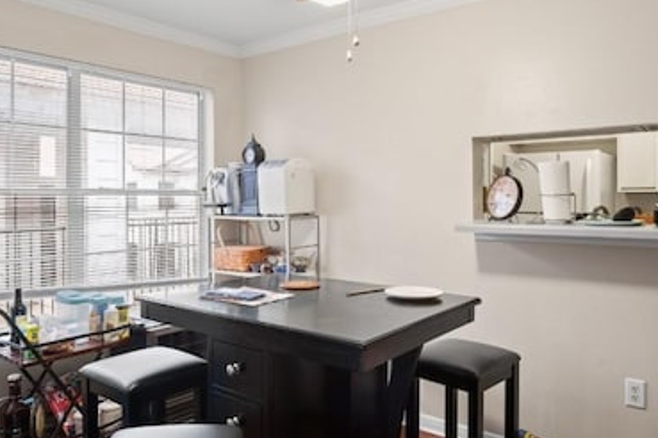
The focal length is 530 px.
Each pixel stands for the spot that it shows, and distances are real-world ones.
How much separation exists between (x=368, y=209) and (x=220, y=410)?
179 centimetres

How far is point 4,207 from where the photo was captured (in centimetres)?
306

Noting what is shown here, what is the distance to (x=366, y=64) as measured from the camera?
11.0ft

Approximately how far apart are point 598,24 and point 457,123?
0.86 meters

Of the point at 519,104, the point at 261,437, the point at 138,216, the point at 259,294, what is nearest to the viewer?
the point at 261,437

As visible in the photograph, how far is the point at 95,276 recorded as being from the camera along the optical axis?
3.47 m

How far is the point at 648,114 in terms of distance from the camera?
2.37 m

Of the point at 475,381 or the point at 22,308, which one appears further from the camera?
the point at 22,308

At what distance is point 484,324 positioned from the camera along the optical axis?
2.95 m

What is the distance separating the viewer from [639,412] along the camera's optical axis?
8.15 feet

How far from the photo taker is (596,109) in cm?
252

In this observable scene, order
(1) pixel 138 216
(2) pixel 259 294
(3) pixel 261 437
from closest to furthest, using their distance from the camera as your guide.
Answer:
(3) pixel 261 437, (2) pixel 259 294, (1) pixel 138 216

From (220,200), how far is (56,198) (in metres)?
1.03

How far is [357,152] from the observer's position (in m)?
3.45

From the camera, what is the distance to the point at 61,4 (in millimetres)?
3109

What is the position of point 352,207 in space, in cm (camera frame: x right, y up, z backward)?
(16, 8, -350)

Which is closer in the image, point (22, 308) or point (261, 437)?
point (261, 437)

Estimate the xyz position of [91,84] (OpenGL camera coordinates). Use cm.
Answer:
(-152, 87, -340)

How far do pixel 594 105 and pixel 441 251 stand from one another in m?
1.14

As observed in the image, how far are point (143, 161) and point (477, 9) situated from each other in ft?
7.90

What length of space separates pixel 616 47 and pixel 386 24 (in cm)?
135

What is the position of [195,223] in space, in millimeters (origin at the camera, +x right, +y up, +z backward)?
(-1009, -25, -4049)
